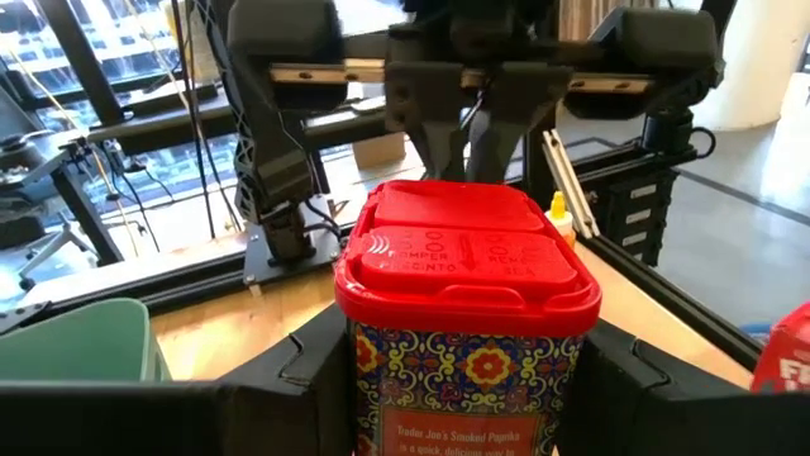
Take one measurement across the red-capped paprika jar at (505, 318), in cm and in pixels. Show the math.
Physical size ≈ 4.1 cm
Opposite edges: (349, 318), (596, 318)
Size in the image = 596 - 349 = 247 px
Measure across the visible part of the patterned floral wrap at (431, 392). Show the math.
Physical size ≈ 3.7 cm
Opposite edges: (357, 388), (562, 401)
Size in the image = √((562 - 357)² + (401 - 388)²) = 205 px
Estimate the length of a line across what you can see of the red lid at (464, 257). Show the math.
Physical size ≈ 4.4 cm
Opposite edges: (344, 251), (582, 264)
Size in the image = √((582 - 344)² + (264 - 251)²) = 238 px
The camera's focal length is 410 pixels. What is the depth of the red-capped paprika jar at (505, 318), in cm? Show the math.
Distance from the camera = focal length × physical size / size in the image = 410 × 4.1 / 247 = 6.8 cm
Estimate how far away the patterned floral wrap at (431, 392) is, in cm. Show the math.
Distance from the camera = focal length × physical size / size in the image = 410 × 3.7 / 205 = 7.4 cm
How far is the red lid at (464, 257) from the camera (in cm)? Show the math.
Distance from the camera = focal length × physical size / size in the image = 410 × 4.4 / 238 = 7.6 cm
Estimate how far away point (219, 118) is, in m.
0.866
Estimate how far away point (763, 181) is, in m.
2.143
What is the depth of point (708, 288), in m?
1.551
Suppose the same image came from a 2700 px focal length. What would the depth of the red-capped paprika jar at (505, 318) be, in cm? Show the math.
Distance from the camera = focal length × physical size / size in the image = 2700 × 4.1 / 247 = 44.8 cm
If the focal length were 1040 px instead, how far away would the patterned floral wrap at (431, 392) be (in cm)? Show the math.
Distance from the camera = focal length × physical size / size in the image = 1040 × 3.7 / 205 = 18.8 cm
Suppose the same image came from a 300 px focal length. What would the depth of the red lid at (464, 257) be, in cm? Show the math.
Distance from the camera = focal length × physical size / size in the image = 300 × 4.4 / 238 = 5.5 cm
